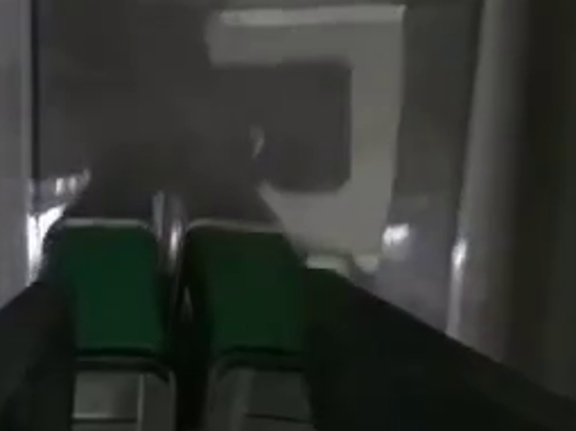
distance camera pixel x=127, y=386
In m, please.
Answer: Looks like 0.108 meters.
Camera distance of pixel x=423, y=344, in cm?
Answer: I'd say 8.7 centimeters.
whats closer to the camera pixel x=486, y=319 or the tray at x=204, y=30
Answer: The tray at x=204, y=30 is nearer.
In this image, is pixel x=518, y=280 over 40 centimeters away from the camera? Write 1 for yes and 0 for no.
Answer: 0
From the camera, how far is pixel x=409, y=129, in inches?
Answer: I'd estimate 8.6 inches.
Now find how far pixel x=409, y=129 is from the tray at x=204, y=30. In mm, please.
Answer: Estimated: 65 millimeters.
